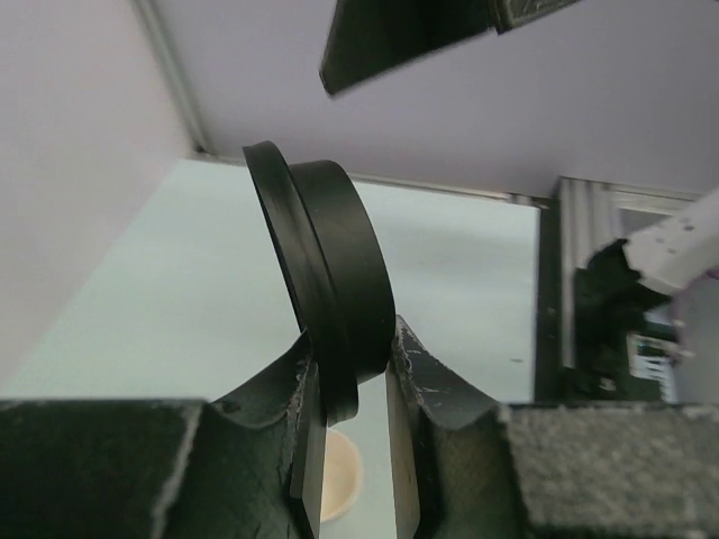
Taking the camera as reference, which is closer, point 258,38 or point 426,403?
point 426,403

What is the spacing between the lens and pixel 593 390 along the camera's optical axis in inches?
21.69

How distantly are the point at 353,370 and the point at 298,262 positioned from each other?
3.1 centimetres

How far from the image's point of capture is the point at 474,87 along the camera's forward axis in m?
0.702

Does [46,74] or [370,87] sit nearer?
[46,74]

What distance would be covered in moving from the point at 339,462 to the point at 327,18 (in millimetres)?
640

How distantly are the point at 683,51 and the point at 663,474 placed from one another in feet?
2.506

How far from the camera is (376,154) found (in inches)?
33.66

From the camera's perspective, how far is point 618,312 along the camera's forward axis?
0.505m

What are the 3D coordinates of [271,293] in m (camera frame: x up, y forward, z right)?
(-0.032, 0.681, -0.143)

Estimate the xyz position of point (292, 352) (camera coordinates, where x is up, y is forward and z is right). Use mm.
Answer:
(-20, 109, -17)

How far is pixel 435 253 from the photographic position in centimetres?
71.5

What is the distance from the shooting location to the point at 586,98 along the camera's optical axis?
67.3cm

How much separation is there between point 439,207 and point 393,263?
15.2 cm

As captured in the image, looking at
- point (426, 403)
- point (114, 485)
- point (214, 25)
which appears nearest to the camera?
point (114, 485)

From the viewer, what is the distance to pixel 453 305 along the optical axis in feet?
2.134

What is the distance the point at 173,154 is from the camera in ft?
2.863

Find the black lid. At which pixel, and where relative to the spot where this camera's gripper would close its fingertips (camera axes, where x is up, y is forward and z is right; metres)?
(338, 271), offset (0.018, -0.037, -0.004)
